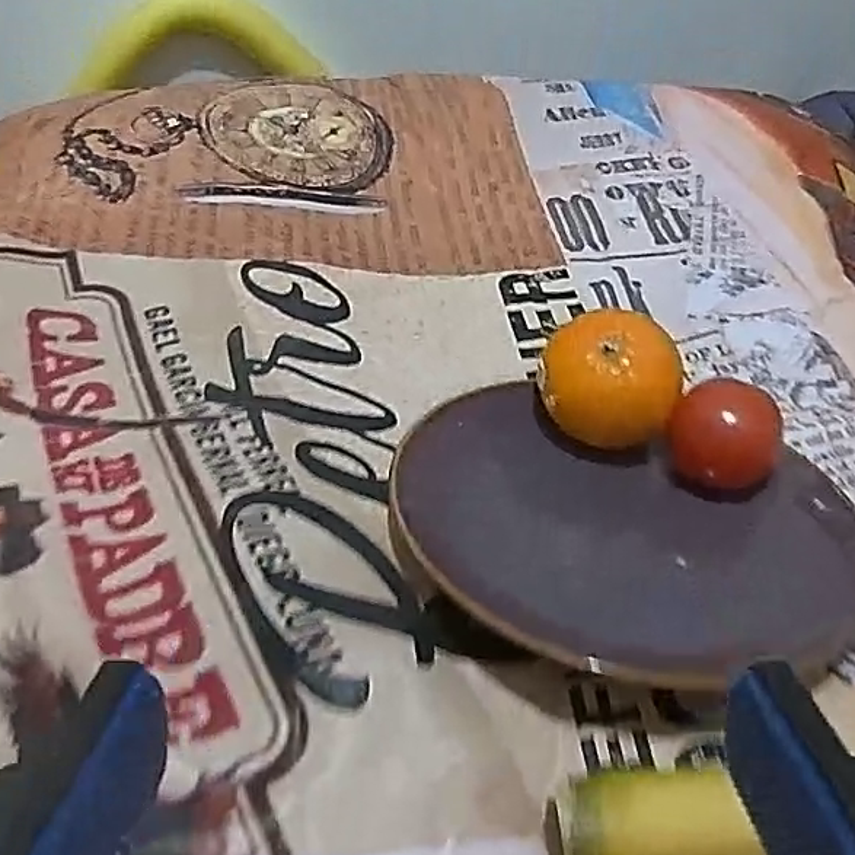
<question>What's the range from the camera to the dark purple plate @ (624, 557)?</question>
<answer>0.341 m</answer>
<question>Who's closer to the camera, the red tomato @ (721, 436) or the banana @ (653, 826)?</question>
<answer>the banana</answer>
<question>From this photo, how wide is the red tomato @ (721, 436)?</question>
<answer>0.052 m</answer>
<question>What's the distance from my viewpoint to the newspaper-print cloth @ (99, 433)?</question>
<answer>0.372 m</answer>
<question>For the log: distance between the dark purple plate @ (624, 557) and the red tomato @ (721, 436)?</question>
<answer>0.069 m</answer>
